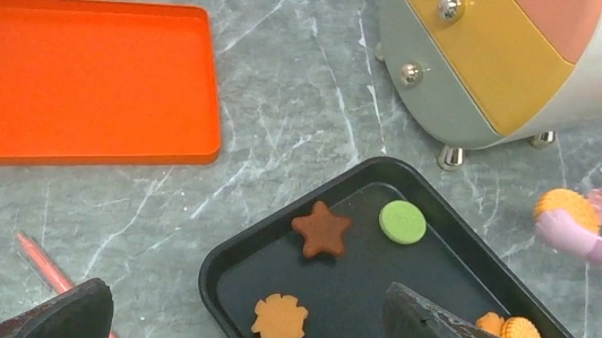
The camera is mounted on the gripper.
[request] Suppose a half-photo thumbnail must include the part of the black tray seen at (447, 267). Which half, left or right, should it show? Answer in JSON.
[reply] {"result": "right"}
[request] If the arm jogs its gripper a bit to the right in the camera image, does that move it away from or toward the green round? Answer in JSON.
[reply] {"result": "toward"}
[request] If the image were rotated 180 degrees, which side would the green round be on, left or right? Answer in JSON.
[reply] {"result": "left"}
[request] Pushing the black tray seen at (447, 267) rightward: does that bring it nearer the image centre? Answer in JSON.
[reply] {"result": "no"}
